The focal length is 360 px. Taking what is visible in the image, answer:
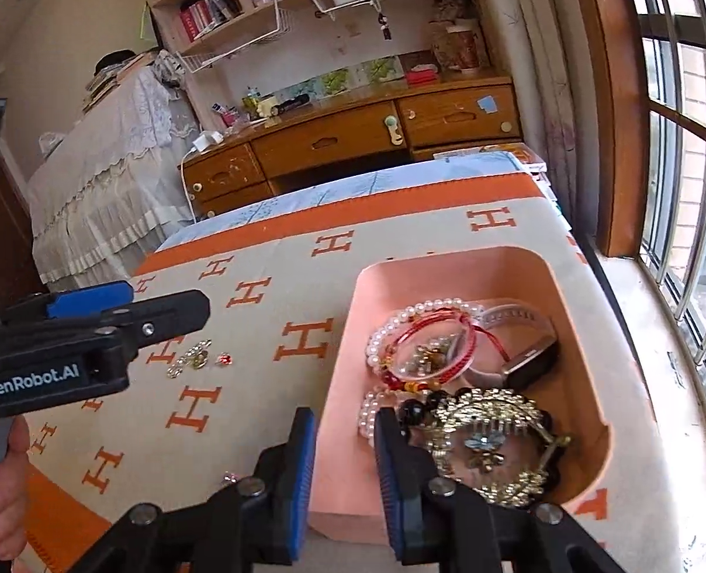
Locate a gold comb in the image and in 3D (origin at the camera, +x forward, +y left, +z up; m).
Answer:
(495,419), at (0.163, -0.073, -0.066)

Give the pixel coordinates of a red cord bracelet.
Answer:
(470,345)

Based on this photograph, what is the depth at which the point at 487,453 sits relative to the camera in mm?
154

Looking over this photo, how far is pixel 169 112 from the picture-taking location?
4.041 ft

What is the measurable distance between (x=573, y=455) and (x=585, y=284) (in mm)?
151

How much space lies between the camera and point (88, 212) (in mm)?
1348

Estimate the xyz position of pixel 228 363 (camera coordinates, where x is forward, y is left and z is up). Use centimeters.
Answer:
(28.9, 10.7, -6.4)

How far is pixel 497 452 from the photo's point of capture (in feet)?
0.51

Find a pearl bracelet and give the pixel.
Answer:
(419, 311)

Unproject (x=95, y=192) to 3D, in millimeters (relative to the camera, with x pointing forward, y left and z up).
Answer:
(1318, 1192, 478)

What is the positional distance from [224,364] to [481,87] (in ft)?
3.10

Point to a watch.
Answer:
[530,358]

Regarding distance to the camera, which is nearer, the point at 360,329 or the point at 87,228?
the point at 360,329

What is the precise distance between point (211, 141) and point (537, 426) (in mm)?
1407

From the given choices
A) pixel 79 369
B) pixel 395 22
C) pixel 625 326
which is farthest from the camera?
pixel 395 22

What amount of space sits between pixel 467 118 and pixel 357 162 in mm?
374

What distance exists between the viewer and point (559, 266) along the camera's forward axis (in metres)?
0.26

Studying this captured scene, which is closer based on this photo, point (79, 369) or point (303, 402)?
point (79, 369)

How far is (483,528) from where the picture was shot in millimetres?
58

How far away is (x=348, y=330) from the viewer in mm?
210

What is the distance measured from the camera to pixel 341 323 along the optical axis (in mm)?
288

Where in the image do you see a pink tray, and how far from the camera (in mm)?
[530, 285], 223 mm
